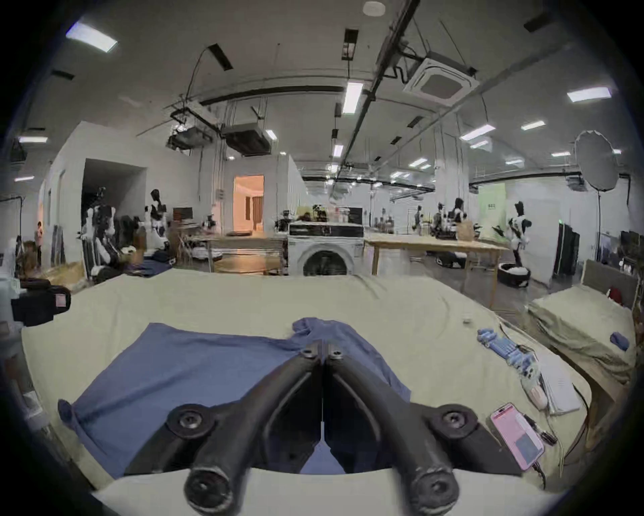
Prompt: Next, the distance between point (x=414, y=130) and point (x=387, y=340). In feet, please. Digits only.
Response: 31.1

Prompt: Which of point (x=460, y=310) and point (x=414, y=130) is at the front, depth-wise?
Response: point (x=460, y=310)

Prompt: Which is the closer of the two, point (x=387, y=340) or point (x=408, y=300)?
Response: point (x=387, y=340)

Prompt: distance from camera to point (x=378, y=216)? In feet, please. Digits only.
Response: 25.4

Prompt: For this image, determine the depth of point (x=453, y=149). In feet, please. Digits only.
Response: 16.2

Prompt: Depth to point (x=256, y=149), please. In feet, please. Digits only.
Response: 17.5

Prompt: Quick check: how far is point (x=460, y=310) from point (x=256, y=149)? In feet, please. Digits only.
Response: 21.6

